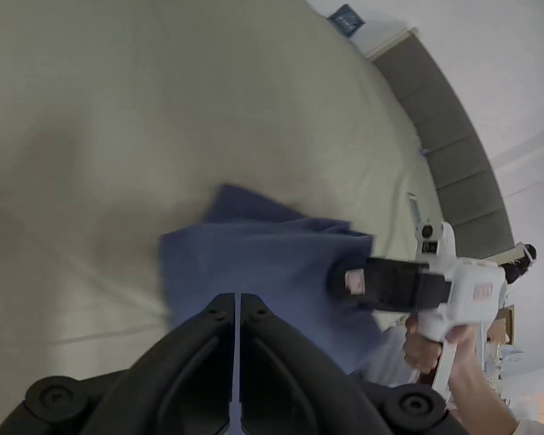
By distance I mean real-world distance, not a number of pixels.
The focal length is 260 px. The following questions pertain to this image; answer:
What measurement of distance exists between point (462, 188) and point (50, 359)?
3.961ft

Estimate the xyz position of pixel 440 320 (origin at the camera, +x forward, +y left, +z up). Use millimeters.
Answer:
(225, -181, -113)

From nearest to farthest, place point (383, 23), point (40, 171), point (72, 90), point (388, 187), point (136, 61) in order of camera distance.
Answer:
point (40, 171) → point (72, 90) → point (136, 61) → point (388, 187) → point (383, 23)

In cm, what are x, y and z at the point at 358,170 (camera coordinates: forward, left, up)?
(46.4, -16.5, 8.6)

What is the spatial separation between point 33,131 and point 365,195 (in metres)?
0.480

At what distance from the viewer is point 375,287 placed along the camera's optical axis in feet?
0.720

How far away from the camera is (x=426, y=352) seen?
0.232 m

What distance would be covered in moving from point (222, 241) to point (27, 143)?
0.538 feet

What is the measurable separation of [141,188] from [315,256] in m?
0.160

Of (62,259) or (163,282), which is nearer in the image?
(62,259)

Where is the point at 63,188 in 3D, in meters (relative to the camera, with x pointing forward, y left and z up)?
(0.130, 0.137, 0.016)

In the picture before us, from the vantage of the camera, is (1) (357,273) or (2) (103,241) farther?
(1) (357,273)

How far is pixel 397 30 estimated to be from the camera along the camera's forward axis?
1.051 meters

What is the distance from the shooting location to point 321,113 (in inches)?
16.81

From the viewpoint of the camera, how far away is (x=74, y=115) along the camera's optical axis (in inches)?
5.61

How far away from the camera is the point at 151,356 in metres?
0.065

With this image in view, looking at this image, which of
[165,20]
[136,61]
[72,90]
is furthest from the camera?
[165,20]

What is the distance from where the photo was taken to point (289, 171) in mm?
305

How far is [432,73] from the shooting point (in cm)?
93.6

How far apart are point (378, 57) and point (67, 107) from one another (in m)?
1.464

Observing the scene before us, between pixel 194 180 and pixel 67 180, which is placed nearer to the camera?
pixel 67 180

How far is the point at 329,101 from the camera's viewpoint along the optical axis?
0.477 m

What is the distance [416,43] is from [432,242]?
1.303 meters
